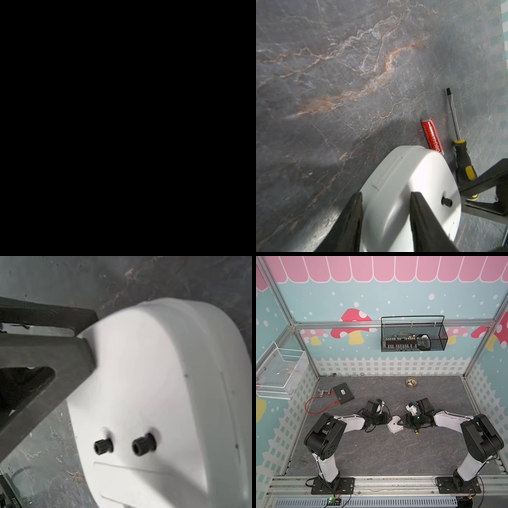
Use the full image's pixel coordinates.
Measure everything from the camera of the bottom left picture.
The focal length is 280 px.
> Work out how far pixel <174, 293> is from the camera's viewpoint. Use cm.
Depth: 12.9cm.
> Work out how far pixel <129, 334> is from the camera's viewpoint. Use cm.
Depth: 10.6cm.
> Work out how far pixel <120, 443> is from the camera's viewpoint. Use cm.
Depth: 12.2cm.
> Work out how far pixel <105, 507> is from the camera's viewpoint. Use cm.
Depth: 14.6cm.
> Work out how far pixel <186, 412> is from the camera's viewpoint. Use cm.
Depth: 9.1cm.
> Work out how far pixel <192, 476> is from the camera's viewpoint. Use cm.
Depth: 9.3cm.
